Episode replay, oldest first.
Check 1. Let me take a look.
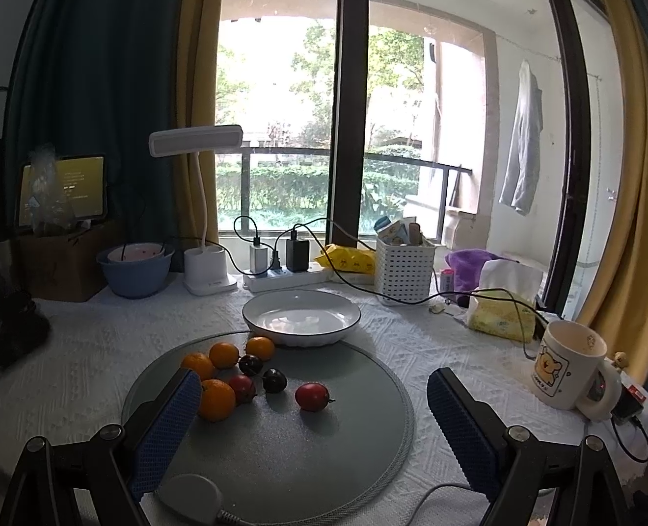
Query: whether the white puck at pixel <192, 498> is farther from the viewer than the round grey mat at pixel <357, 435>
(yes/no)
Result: no
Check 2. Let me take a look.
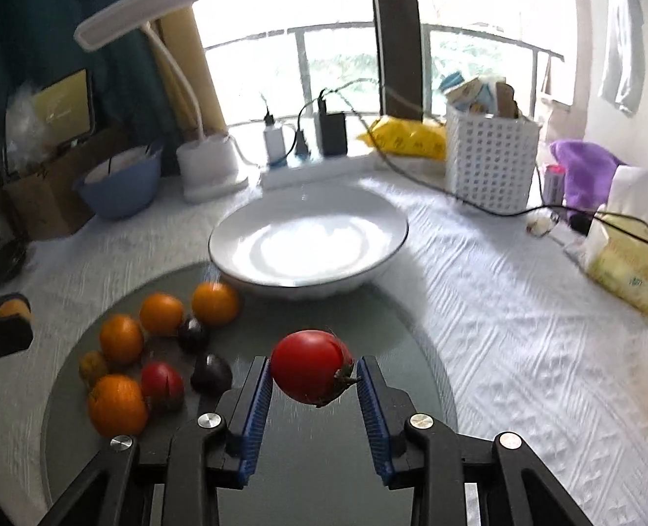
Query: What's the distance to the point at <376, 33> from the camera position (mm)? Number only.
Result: 398
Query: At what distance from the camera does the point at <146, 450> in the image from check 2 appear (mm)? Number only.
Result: 61
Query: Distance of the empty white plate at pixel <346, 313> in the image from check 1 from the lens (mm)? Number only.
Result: 473
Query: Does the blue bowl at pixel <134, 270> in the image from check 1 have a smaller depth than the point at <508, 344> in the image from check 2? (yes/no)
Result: no
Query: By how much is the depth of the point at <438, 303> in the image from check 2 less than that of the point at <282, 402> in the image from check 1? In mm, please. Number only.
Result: 71
